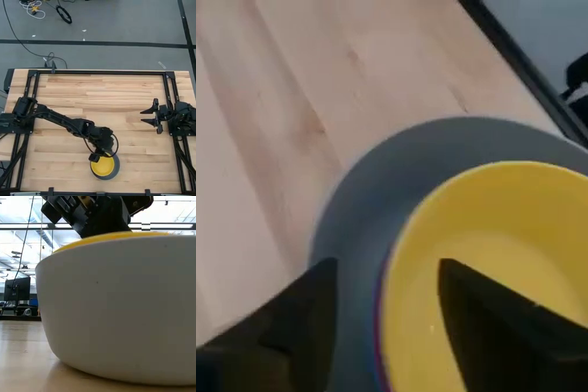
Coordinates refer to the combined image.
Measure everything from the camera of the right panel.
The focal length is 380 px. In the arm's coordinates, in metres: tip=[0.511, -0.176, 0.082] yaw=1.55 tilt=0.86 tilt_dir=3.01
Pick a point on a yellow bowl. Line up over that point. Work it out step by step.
Yellow bowl: pixel (539, 268)
Where the gripper would land: (387, 283)
Offset right in the picture: about 0.072 m
Offset up in the picture: about 0.019 m
Picture right, in the arm's axes = (cos(yaw), sin(yaw)) = (cos(1.55), sin(1.55)) = (0.021, 1.000)
Picture up, in the arm's axes = (-sin(yaw), cos(yaw)) = (-1.000, 0.021)
Move = offset right * picture right + offset up * picture up = 0.072 * (0.021, 1.000) + 0.019 * (-1.000, 0.021) = (-0.017, 0.072) m
Goal = tip + move = (0.511, -0.176) + (-0.017, 0.072) = (0.494, -0.104) m
Length of the move = sqrt((-0.017)^2 + 0.072^2) = 0.074 m
Lined up before the move (within 0.02 m)? 0.074 >= 0.02, so no
